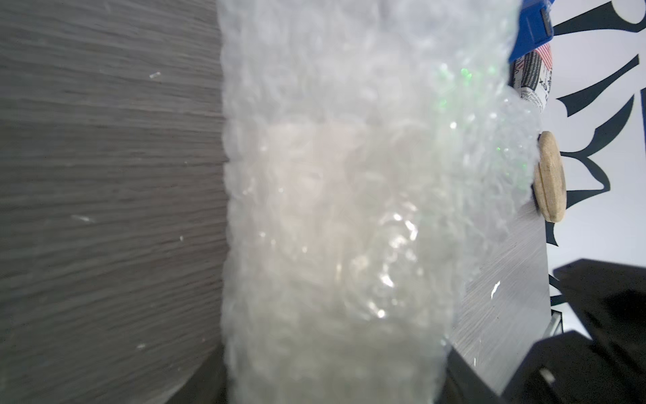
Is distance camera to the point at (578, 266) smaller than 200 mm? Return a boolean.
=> True
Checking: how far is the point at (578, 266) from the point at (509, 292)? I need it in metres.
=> 0.305 m.
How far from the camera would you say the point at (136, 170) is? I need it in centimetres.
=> 8.4 cm.
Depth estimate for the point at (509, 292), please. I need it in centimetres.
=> 32.9 cm.
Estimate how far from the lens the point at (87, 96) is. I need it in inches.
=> 3.0 in.
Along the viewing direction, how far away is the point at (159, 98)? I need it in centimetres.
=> 8.9 cm.
